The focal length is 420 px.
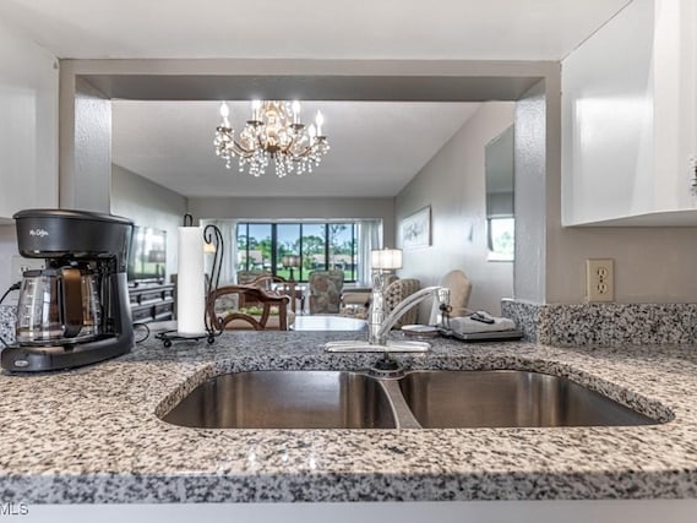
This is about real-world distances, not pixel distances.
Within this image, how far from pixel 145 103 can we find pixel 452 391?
3.06 meters

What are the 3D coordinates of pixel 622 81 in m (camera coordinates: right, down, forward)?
(0.63, -0.42, 1.00)

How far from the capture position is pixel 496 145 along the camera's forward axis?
2820 mm

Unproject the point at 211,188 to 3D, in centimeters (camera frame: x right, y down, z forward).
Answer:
(-213, -114, 648)

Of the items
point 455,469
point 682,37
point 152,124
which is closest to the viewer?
point 455,469

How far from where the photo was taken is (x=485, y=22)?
1069mm

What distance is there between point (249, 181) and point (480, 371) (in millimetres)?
5416

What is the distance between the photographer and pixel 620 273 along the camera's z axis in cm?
126

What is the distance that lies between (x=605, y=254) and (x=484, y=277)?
1869mm

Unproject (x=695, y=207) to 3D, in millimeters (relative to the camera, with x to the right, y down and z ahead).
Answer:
(671, -104, 841)

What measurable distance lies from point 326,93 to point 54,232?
0.88 meters

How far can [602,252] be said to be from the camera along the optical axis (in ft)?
4.14

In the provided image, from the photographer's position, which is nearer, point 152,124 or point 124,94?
point 124,94

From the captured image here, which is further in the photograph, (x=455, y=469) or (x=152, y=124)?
(x=152, y=124)

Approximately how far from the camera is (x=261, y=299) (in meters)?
3.02

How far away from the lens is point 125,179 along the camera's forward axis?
5093mm

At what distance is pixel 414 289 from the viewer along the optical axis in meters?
4.19

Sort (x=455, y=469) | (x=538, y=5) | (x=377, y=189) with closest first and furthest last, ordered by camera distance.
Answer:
(x=455, y=469)
(x=538, y=5)
(x=377, y=189)

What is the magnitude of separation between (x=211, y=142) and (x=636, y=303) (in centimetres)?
383

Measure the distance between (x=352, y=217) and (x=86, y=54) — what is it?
6.41m

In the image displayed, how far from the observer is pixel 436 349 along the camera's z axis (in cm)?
118

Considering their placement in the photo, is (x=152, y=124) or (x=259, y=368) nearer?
(x=259, y=368)

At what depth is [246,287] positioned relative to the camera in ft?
9.54
